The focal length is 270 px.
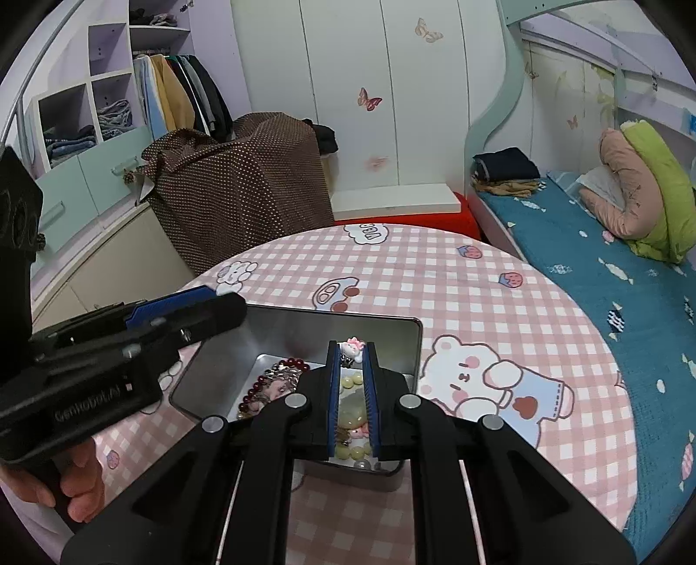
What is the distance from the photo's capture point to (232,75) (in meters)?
0.980

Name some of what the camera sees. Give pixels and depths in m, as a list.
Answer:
- metal tin (394, 324): 0.161 m
- small white-and-pink cat charm (353, 348): 0.132 m
- round pink checked table (457, 287): 0.266 m

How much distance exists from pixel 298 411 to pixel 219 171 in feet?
2.557

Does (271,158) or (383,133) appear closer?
(271,158)

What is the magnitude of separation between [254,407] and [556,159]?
5.825ft

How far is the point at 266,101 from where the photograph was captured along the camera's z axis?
3.725 ft

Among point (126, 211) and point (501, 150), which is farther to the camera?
point (501, 150)

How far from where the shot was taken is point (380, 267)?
1.027 ft

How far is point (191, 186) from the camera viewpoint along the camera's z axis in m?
0.708

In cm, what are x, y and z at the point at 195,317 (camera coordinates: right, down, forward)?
(-6.6, 1.5, 10.3)

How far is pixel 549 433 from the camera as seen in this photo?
130 mm

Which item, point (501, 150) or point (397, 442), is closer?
point (397, 442)

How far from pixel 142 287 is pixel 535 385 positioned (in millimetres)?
1002

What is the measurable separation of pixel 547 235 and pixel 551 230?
59 mm

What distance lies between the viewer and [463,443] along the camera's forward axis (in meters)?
0.063

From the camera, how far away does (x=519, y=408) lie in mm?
153

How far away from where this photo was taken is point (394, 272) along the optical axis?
0.300 metres

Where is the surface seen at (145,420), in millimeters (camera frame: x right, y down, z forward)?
(-199, 135, 182)
